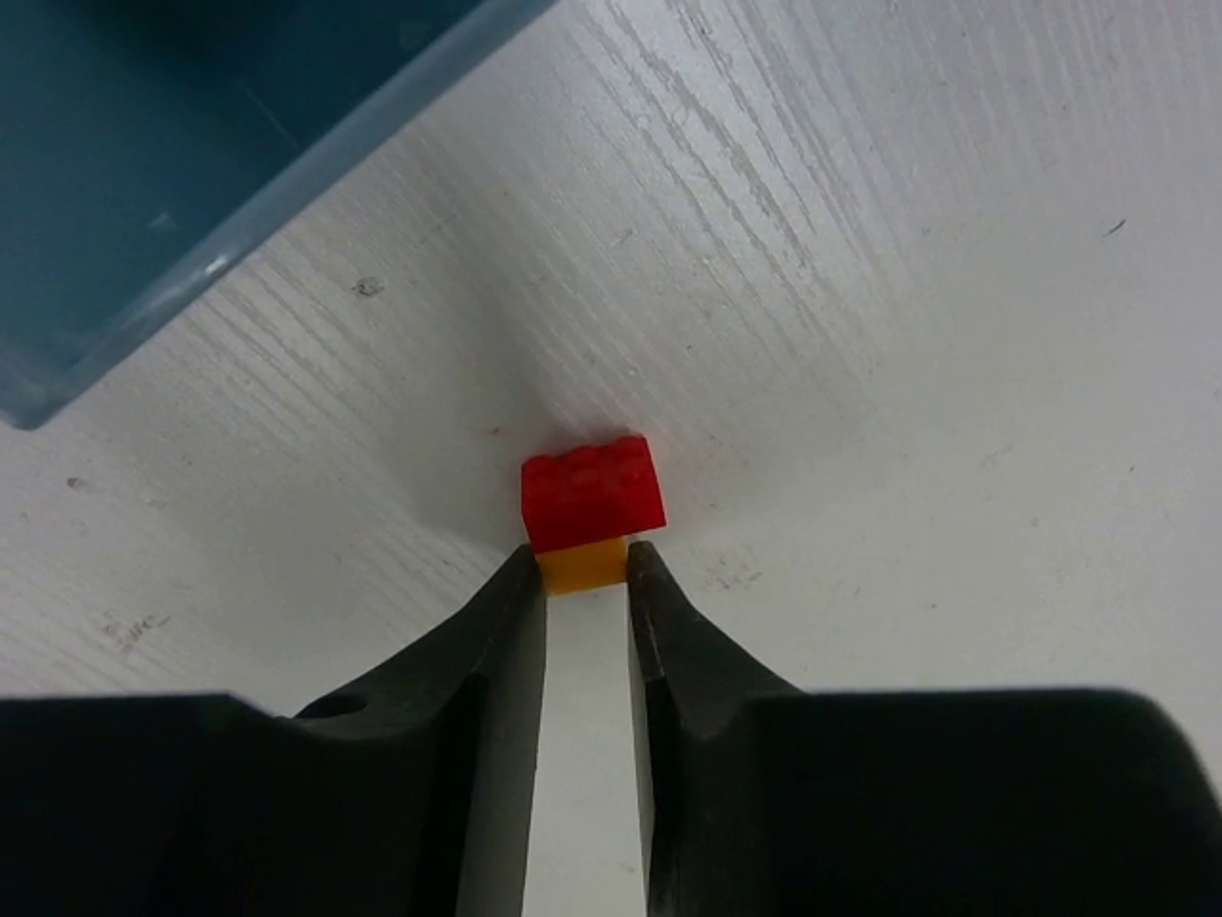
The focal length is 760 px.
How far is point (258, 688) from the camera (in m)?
0.160
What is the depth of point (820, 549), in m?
0.161
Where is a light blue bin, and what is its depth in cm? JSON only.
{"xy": [260, 86], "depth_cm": 10.3}
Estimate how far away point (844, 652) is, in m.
0.178
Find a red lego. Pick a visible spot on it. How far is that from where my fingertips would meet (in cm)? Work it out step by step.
Where the fingertips would meet: pixel (588, 561), depth ≈ 14.9 cm
Red lego: pixel (587, 495), depth ≈ 13.3 cm
Forward = object depth - fingertip depth = 13.3 - 14.9 = -1.6 cm
Right of the fingertips ≈ 0.0 cm
Down from the fingertips ≈ -1.4 cm
Distance = √(forward² + right² + down²) = √((-1.6)² + 0.0² + (-1.4)²) = 2.1 cm
